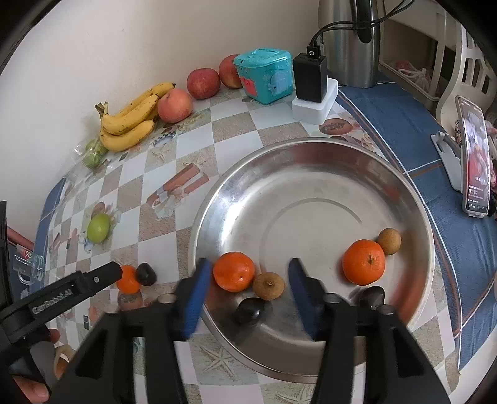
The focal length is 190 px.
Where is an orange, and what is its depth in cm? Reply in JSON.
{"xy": [234, 271], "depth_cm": 15.4}
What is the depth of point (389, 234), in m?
0.138
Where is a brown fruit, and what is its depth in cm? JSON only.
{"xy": [269, 286], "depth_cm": 14.7}
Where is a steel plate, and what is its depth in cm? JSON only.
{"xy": [311, 186], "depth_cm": 20.0}
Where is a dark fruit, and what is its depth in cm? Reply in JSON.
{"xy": [250, 312], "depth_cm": 14.0}
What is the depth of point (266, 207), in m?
0.204
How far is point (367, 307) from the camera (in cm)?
12.2
